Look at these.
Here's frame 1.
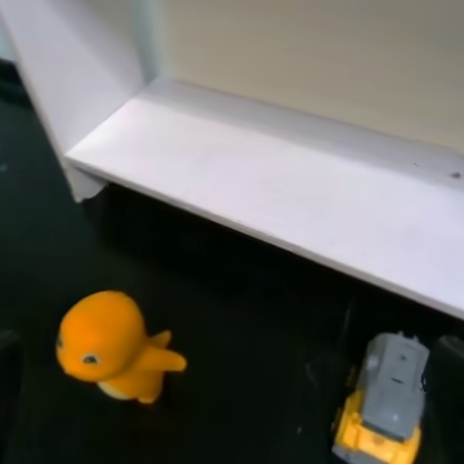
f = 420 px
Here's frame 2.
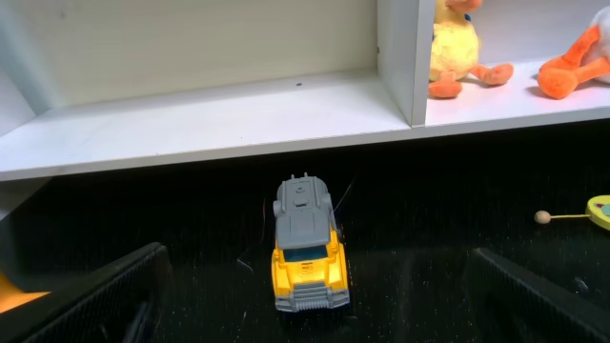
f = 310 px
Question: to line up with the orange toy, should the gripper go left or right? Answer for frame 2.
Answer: Right

